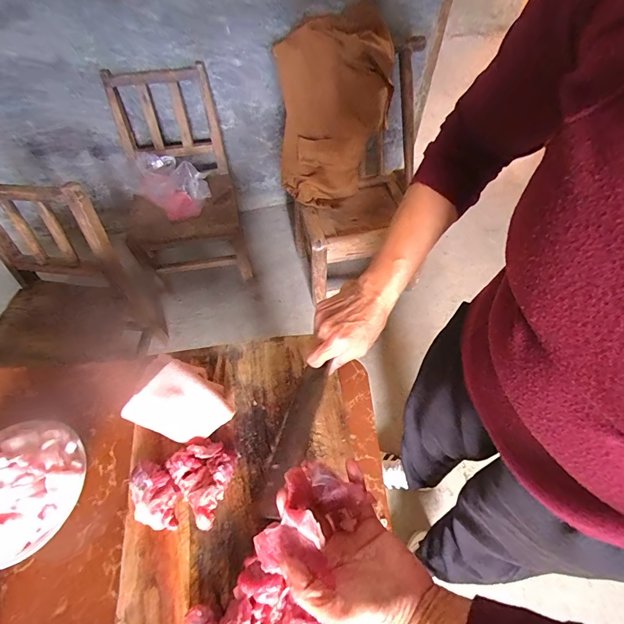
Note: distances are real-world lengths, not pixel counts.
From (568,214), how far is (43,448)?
1.762 ft

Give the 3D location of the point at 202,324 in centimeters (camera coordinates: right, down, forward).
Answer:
(-37.9, 4.2, 125.1)

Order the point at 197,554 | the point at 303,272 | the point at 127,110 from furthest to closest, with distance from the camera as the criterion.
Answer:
1. the point at 303,272
2. the point at 127,110
3. the point at 197,554

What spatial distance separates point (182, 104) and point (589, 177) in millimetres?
1155

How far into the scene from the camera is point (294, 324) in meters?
1.266

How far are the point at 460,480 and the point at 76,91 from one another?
4.975ft

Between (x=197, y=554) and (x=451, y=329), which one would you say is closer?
(x=197, y=554)

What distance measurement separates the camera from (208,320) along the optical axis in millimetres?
1261

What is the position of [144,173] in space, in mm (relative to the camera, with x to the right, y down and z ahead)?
(-466, -385, 1008)

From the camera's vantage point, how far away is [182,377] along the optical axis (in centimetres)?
46.4

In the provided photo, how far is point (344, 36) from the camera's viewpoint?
0.940 m

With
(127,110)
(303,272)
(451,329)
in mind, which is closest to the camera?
(451,329)

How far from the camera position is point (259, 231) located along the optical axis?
1445mm

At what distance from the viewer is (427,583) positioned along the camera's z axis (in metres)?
0.273

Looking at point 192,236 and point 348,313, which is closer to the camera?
point 348,313

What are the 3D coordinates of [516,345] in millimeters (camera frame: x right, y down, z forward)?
(144, 23, 254)

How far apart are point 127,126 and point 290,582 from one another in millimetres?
1260

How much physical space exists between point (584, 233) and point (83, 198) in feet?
2.867

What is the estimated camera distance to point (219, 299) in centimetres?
130.4

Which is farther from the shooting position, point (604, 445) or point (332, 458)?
point (332, 458)

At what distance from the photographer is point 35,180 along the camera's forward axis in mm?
1200

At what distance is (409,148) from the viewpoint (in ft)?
3.665

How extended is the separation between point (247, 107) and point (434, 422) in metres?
1.084
